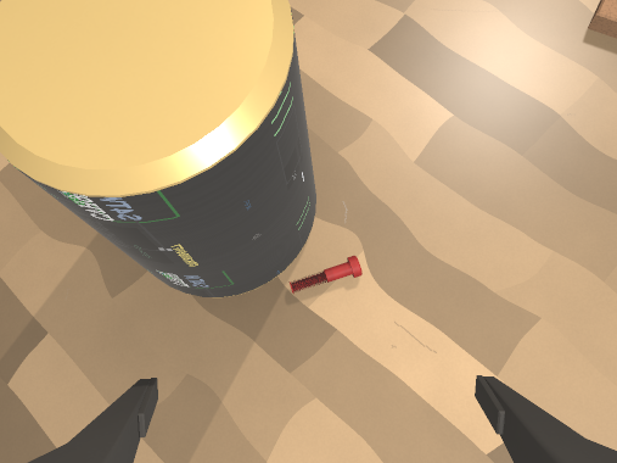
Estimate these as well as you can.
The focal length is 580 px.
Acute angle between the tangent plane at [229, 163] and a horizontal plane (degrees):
90 deg
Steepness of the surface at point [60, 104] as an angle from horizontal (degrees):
0 deg
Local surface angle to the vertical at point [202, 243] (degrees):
0 deg
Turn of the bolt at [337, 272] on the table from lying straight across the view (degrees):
18 deg
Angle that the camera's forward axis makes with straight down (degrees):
18 deg
